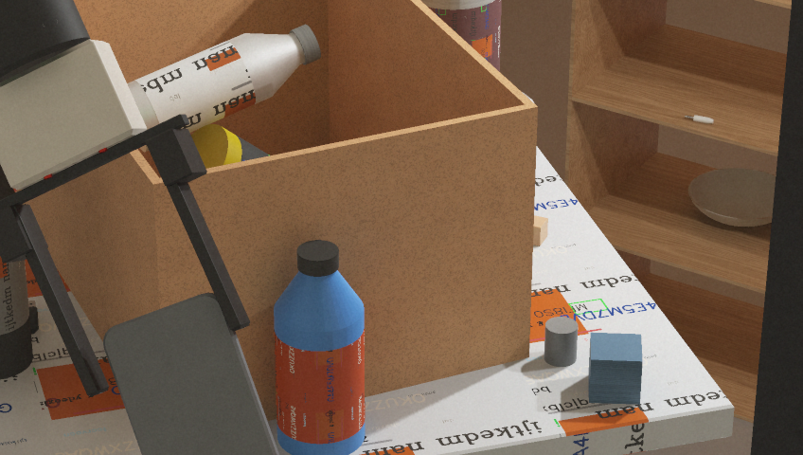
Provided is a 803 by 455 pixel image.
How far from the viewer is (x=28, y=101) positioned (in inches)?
50.10

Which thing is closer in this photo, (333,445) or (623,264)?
(333,445)

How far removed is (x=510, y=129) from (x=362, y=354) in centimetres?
20.1

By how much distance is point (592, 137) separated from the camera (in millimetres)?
3486

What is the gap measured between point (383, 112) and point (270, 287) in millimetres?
341

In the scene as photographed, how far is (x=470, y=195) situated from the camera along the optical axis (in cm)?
176.6

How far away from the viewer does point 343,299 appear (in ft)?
5.557

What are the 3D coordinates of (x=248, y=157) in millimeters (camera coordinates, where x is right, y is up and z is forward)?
(-119, 54, 1849)

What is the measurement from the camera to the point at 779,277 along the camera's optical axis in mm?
2412

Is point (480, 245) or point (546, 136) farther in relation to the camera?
point (546, 136)

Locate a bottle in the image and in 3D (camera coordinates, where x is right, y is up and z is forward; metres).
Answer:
[223,78], at (-0.140, 0.117, 1.851)

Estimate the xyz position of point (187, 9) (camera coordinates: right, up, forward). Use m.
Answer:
(-0.185, 0.189, 2.046)

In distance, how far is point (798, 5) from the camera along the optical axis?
2.277m

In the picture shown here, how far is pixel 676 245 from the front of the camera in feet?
11.340

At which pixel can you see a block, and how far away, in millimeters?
[615,368], 1791 millimeters

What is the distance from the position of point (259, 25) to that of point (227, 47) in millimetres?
223

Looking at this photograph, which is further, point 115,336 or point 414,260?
point 414,260

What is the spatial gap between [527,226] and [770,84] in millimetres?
1691

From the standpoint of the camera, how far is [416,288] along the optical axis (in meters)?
1.785
